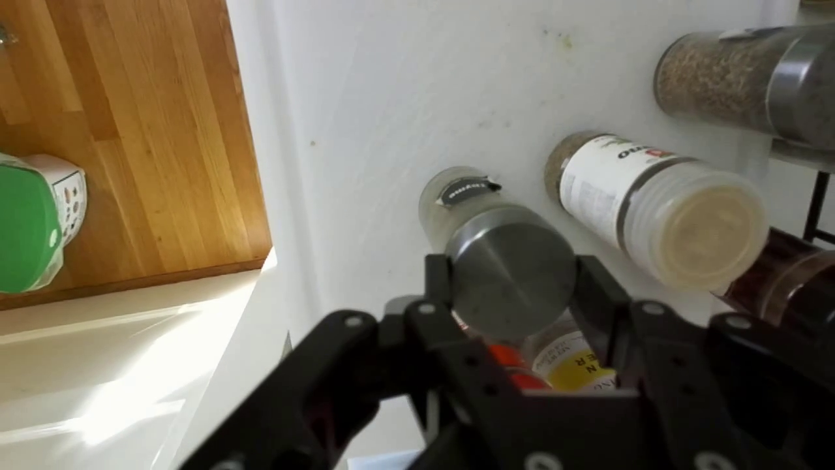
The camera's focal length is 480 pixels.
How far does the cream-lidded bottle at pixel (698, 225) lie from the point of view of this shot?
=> Roughly 0.163 m.
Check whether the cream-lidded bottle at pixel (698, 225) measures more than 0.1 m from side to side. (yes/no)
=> No.
